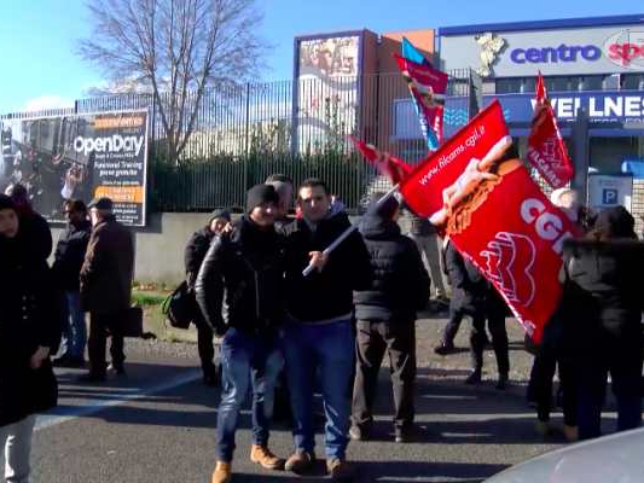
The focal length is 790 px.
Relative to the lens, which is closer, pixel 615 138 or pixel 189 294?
pixel 189 294

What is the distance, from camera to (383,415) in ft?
22.0

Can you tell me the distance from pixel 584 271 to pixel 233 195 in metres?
10.2

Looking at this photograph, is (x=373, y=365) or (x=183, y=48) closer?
(x=373, y=365)

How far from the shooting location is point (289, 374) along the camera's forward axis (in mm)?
5259

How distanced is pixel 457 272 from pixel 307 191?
2725 mm

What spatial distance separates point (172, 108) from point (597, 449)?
13.6 metres

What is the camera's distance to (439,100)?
1124 cm

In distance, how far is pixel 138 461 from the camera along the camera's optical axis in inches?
220

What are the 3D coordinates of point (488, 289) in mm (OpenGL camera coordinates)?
(1543, -442, -7343)

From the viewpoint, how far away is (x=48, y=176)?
1609cm

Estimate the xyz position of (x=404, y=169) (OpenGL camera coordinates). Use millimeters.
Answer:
(696, 609, -6727)

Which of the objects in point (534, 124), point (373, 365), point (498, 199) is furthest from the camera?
point (534, 124)

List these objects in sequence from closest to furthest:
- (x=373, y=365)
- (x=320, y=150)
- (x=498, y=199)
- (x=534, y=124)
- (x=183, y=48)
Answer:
1. (x=498, y=199)
2. (x=373, y=365)
3. (x=534, y=124)
4. (x=320, y=150)
5. (x=183, y=48)

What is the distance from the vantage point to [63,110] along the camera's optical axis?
1611 cm

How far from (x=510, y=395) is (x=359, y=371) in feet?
6.54

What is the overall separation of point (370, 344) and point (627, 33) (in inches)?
1150

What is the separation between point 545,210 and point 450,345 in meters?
3.91

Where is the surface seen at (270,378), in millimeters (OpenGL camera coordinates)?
(-343, -905, -5248)

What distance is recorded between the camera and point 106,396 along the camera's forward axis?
24.1ft

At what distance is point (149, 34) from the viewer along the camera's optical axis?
1136 inches

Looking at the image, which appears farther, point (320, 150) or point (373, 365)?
point (320, 150)

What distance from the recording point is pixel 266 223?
5041mm
